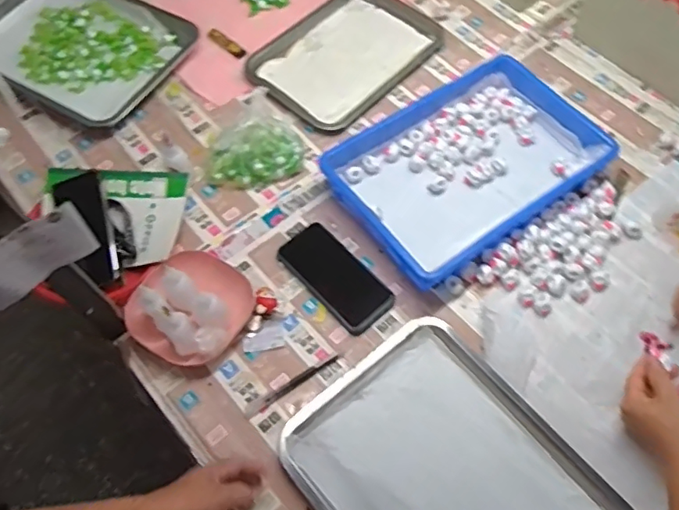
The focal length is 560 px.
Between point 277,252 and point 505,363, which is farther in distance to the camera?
point 277,252

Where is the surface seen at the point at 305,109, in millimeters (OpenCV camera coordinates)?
(-51, -220, 855)

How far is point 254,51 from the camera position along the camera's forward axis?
0.918 m

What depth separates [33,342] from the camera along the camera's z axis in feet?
4.605

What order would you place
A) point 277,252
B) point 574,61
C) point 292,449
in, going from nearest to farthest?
point 292,449 → point 277,252 → point 574,61

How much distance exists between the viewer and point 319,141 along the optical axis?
85.2 centimetres

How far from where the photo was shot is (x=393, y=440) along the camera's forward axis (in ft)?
2.126

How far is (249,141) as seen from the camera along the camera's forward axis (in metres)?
0.793

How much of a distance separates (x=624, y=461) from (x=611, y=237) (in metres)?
0.296

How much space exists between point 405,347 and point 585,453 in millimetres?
237

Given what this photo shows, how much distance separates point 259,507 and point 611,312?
495 mm

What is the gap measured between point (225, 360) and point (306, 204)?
0.246 m

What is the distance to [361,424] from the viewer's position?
2.128 ft

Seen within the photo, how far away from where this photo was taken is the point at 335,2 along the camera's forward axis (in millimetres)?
968

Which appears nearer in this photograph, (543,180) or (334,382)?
(334,382)

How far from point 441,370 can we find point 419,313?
0.257 ft

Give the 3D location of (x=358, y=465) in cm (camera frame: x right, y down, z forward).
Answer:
(2.2, 24.1, 63.1)

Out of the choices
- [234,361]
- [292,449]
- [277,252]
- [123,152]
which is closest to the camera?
[292,449]

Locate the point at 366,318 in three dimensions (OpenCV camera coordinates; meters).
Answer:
(0.034, 0.082, 0.709)

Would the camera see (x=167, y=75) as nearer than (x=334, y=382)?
No

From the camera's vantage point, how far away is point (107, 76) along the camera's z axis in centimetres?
89.3

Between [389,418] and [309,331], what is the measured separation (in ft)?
0.477

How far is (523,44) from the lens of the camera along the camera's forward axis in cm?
93.9
